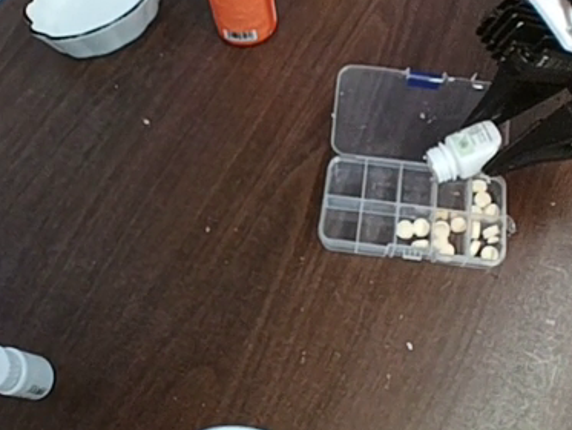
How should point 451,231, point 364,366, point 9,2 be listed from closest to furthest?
point 364,366 → point 451,231 → point 9,2

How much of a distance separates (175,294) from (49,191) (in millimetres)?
146

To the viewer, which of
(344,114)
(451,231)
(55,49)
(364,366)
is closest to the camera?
(364,366)

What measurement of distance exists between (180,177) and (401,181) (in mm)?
164

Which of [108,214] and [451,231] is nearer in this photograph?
[451,231]

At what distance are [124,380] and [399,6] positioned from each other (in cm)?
38.4

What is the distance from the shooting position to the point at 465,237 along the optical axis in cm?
33.8

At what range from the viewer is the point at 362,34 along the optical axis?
1.399 feet

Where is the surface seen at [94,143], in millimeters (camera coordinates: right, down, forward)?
(-159, -60, 407)

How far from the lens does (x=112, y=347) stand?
338mm

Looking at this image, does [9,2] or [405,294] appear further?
[9,2]

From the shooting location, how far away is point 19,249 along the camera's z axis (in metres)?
0.38

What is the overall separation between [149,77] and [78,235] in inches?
6.01

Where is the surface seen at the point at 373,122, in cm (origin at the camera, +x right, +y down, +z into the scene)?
(6.4, -6.7, 36.8)

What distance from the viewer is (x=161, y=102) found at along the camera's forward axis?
1.368 feet

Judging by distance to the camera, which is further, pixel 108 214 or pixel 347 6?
pixel 347 6

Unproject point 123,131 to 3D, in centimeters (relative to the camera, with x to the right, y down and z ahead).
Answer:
(-13.4, -7.0, 40.9)

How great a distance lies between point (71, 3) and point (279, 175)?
0.959 feet

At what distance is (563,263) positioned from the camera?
332mm

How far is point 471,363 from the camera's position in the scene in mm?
314

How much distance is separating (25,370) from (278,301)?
17.5 centimetres

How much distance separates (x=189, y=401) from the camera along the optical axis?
320 millimetres

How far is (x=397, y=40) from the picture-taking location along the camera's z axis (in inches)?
16.56
